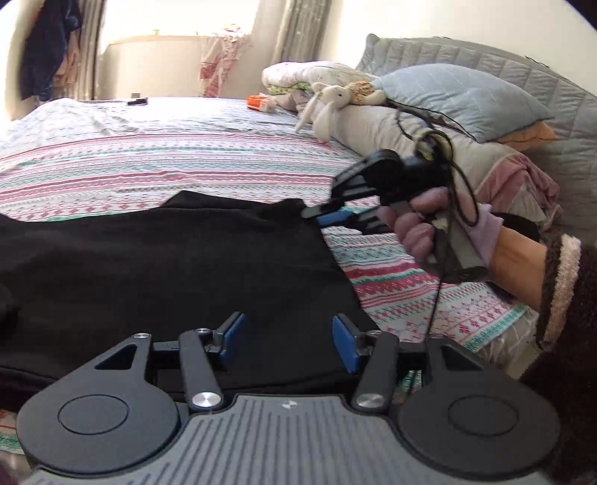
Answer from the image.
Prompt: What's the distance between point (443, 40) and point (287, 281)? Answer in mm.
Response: 1590 mm.

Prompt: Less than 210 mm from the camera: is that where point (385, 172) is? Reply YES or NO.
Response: NO.

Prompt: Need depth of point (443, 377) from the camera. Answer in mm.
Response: 64 mm.

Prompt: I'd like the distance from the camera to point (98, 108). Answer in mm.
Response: 982 mm.

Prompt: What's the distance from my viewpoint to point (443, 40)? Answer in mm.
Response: 973 mm.

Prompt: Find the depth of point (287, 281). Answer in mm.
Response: 282 mm.

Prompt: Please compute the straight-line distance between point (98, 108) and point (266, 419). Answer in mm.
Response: 1518 mm.

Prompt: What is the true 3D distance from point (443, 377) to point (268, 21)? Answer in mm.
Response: 2869 mm.

